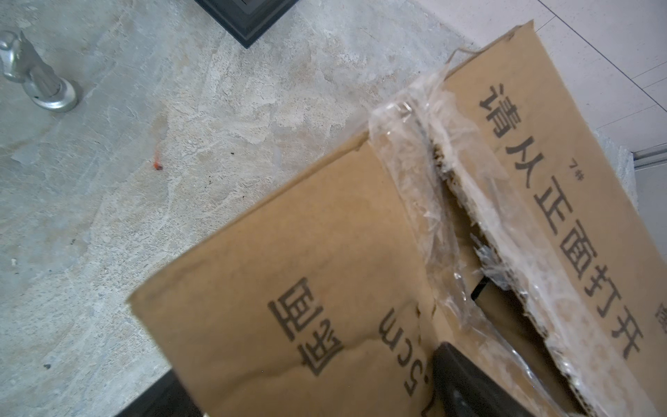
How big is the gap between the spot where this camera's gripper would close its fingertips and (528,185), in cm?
11.5

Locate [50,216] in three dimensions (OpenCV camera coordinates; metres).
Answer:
(-0.220, -0.005, 0.187)

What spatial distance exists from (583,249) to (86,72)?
37.9cm

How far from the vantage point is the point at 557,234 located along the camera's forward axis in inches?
4.21

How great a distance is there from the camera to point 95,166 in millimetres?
201

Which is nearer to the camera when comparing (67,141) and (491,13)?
(67,141)

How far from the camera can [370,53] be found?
1.057ft

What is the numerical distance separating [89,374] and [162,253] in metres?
0.097

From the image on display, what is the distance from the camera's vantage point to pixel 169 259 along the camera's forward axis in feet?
0.688

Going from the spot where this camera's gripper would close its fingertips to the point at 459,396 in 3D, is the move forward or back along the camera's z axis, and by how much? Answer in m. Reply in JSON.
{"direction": "back", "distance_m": 0.019}

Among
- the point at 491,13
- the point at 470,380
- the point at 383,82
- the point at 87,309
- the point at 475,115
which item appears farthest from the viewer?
the point at 491,13

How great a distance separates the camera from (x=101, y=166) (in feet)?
0.664

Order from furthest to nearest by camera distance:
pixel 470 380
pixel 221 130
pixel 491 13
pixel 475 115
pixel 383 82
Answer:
pixel 491 13 > pixel 383 82 > pixel 221 130 > pixel 475 115 > pixel 470 380

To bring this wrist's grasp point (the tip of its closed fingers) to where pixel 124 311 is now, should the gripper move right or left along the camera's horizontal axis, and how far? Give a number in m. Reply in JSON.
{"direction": "left", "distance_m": 0.165}

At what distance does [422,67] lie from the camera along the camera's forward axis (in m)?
0.352

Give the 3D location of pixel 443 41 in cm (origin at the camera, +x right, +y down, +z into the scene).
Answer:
(19.6, -27.3, 37.7)

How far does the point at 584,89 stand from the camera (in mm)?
461

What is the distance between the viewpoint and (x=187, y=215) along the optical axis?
0.219m

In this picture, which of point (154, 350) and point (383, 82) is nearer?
point (154, 350)

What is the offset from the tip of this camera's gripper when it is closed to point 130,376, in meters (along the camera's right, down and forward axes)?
(-0.156, 0.067, 0.095)

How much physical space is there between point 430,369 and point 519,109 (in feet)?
0.381

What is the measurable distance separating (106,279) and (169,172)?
9.9 cm

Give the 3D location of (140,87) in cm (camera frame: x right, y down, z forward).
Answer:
(-17.3, -12.0, 22.2)

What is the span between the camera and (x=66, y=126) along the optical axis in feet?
0.651

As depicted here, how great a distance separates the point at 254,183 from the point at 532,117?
0.218 m

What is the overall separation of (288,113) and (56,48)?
0.673 feet
